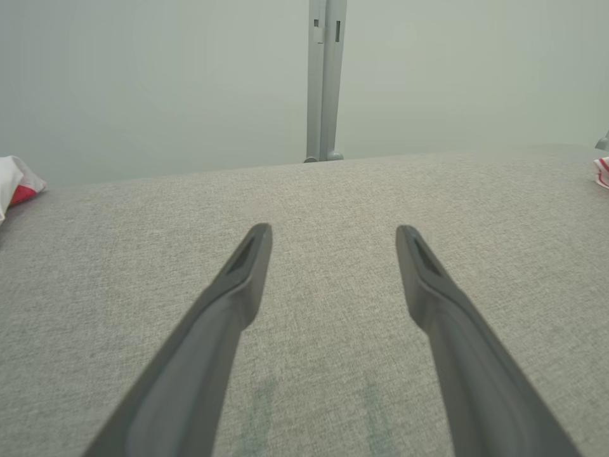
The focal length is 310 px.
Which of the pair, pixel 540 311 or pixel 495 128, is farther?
pixel 495 128

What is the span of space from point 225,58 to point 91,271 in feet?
1.53

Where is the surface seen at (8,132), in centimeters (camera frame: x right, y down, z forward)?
(-48.4, -15.7, 50.7)

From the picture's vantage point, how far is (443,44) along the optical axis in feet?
2.06

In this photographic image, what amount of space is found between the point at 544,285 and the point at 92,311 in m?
0.28

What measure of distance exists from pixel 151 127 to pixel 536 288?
0.61 metres

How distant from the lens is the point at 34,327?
166 mm

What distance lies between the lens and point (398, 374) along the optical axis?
0.15 metres

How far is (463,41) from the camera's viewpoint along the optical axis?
636 mm

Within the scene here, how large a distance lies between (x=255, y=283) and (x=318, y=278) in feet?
0.37

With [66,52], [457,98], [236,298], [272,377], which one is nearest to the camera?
[236,298]

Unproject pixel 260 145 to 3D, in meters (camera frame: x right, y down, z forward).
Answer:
(-0.090, -0.173, 0.641)

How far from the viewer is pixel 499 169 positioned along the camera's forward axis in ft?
1.16

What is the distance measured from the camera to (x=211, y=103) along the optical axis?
571 millimetres

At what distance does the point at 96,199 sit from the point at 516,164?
0.47m

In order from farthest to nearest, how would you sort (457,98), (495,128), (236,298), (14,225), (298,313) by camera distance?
(495,128) → (457,98) → (14,225) → (298,313) → (236,298)

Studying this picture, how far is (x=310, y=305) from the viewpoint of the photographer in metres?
0.18

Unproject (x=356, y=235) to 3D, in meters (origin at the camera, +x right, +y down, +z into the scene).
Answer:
(0.040, 0.005, 0.233)

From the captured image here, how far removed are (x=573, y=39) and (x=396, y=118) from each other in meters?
0.52

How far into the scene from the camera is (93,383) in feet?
0.47

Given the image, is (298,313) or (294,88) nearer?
(298,313)

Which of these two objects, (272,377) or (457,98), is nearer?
(272,377)

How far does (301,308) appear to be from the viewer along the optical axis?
7.00 inches
